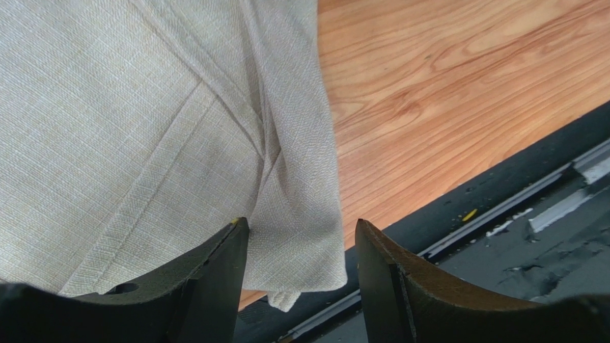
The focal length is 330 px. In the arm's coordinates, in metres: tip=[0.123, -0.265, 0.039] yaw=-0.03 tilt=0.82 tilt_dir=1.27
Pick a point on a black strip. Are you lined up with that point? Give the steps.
Black strip: pixel (446, 221)
Spot straight below the gripper: (291, 221)
Offset right in the picture ≈ 0.116 m
Offset up in the picture ≈ -0.012 m
Picture right, in the arm's axes = (cos(yaw), sin(yaw)) = (cos(-0.03), sin(-0.03)) = (1.000, -0.030)
Picture up, in the arm's axes = (-sin(yaw), cos(yaw)) = (0.030, 1.000)
Move = offset right * picture right + offset up * picture up = 0.116 * (1.000, -0.030) + (-0.012) * (0.030, 1.000) = (0.116, -0.015) m
Goal = tip + move = (0.123, -0.265) + (0.116, -0.015) = (0.239, -0.280) m
Length of the move = sqrt(0.116^2 + (-0.015)^2) = 0.117 m
Lined up (within 0.02 m)? 0.117 >= 0.02, so no
